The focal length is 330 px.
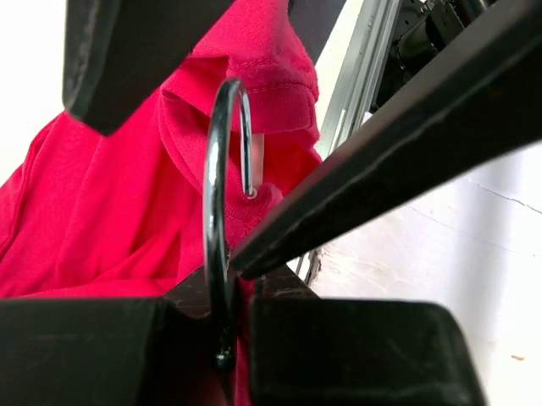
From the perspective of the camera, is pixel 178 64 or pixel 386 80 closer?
pixel 178 64

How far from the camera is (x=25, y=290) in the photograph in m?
0.281

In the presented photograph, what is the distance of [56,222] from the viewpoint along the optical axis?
29.4 centimetres

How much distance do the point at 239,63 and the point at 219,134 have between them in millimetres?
60

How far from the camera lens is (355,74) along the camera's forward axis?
1.434 ft

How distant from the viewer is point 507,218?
495 mm

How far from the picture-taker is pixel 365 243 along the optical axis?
40.2cm

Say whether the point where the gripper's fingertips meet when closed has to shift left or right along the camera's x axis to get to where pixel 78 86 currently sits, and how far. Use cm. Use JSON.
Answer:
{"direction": "left", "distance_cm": 2.5}

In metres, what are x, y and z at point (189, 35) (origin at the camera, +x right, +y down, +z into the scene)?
(-0.015, -0.033, 0.064)

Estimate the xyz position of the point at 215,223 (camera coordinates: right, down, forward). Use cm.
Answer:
(-1.1, 0.4, 7.6)

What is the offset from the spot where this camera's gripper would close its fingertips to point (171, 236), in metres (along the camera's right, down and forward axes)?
(-0.083, 0.012, 0.165)

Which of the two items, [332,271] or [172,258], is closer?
[172,258]

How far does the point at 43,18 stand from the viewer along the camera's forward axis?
1.051ft

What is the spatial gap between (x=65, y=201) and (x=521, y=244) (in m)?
0.603

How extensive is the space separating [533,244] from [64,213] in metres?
0.628

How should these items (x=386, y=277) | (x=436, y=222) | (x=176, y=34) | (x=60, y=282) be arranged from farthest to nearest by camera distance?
(x=436, y=222) > (x=386, y=277) > (x=60, y=282) > (x=176, y=34)

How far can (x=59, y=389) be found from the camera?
0.097 ft

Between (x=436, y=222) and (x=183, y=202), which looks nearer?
(x=183, y=202)

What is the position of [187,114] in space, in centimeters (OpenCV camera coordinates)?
(-3.8, -4.5, 16.4)

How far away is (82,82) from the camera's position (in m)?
0.052

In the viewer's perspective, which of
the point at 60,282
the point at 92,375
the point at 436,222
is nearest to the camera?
the point at 92,375

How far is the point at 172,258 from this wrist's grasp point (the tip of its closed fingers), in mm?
188

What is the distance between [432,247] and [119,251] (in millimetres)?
379

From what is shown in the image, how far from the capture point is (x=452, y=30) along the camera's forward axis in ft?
1.196

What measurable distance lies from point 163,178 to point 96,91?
26.4 centimetres

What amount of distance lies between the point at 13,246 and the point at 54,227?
3.4 cm

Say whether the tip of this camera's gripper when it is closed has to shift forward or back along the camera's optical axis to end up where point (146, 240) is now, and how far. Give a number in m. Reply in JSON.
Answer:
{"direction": "forward", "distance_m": 0.163}
